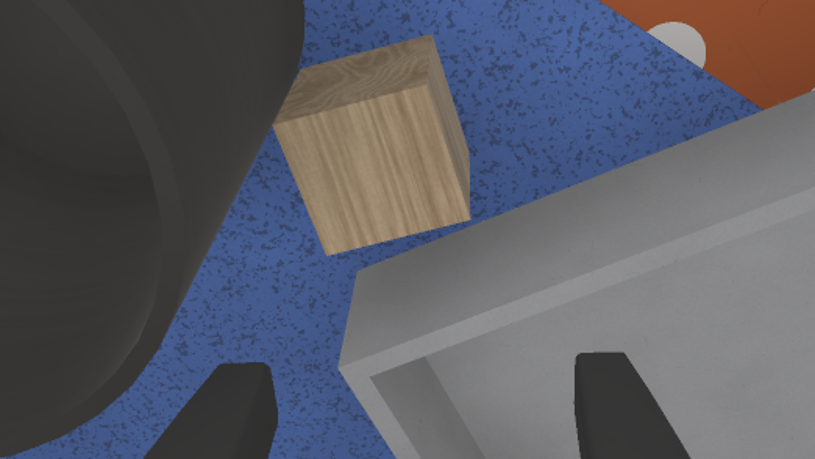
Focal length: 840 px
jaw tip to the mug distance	6.3 centimeters
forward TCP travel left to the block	5.8 centimeters
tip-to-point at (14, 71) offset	left: 9.9 centimeters, then up: 1.7 centimeters, then forward: 8.5 centimeters
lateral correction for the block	left
